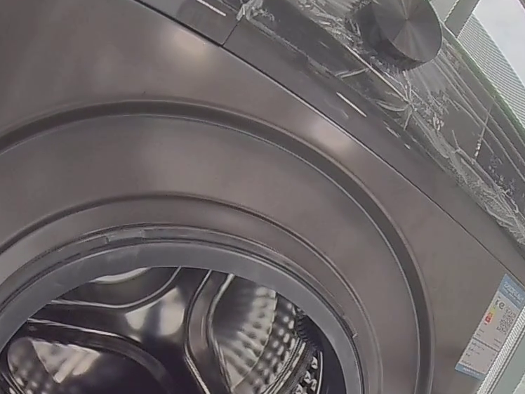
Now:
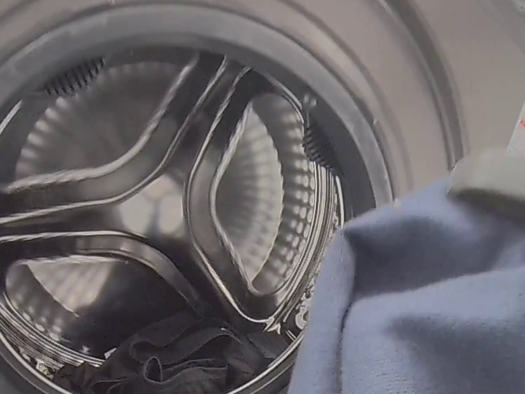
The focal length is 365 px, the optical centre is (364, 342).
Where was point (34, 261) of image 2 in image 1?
[38, 341]
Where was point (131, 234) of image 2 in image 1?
[132, 338]
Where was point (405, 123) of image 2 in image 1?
[379, 331]
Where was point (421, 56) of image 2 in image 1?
[402, 278]
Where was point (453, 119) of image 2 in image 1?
[422, 325]
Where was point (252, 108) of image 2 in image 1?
hidden
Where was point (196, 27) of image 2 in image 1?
[212, 262]
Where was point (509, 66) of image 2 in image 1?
[481, 275]
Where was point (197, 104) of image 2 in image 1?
hidden
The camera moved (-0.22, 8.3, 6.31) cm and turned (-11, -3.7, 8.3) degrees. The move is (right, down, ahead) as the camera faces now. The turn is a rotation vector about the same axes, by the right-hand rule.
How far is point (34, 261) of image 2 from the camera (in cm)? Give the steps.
In image 1: (38, 341)
Lens distortion: too large to triangulate
Estimated depth ≈ 34.8 cm
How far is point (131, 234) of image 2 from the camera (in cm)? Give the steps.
In image 1: (132, 338)
Lens distortion: too large to triangulate
Estimated depth ≈ 39.6 cm
